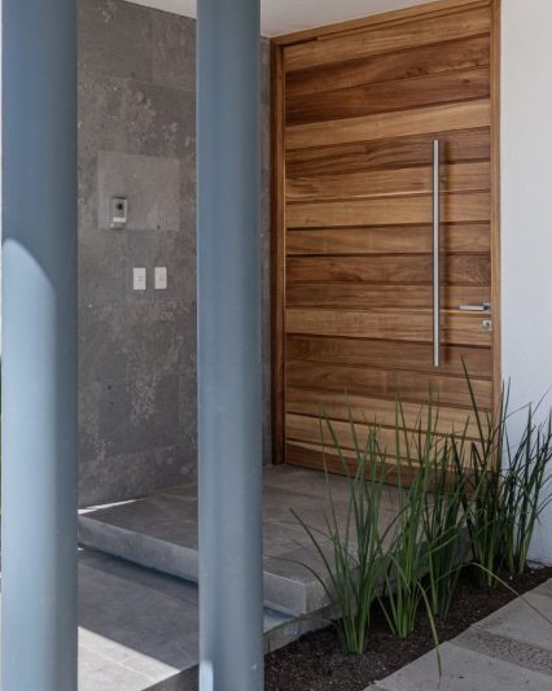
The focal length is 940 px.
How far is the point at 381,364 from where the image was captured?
483cm

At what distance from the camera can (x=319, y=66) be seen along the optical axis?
495cm

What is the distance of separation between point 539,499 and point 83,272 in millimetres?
2256

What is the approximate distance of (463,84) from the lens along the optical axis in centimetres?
444

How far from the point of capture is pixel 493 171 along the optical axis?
4.37m

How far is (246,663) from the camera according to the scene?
9.10ft

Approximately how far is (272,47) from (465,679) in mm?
3350

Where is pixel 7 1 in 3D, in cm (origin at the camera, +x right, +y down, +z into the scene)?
(-64, -82, 215)

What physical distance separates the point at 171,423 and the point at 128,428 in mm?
287

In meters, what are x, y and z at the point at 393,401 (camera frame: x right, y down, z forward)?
(0.57, 0.27, 4.78)

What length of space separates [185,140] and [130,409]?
1389 mm

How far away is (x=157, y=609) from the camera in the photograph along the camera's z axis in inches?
137

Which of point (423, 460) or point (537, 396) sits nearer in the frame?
point (423, 460)

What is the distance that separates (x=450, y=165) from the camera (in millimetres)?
4525

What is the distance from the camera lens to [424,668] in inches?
128

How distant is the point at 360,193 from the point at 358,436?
125 centimetres

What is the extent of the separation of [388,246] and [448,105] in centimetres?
74

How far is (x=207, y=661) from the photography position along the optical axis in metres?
2.79

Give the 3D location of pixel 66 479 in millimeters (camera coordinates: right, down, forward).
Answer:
(-500, 318, 2234)

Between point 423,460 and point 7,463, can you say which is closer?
point 7,463

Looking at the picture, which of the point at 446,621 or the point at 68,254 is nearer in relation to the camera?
the point at 68,254

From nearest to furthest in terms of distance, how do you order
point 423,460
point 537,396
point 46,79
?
1. point 46,79
2. point 423,460
3. point 537,396

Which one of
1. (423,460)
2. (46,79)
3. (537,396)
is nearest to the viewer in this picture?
(46,79)
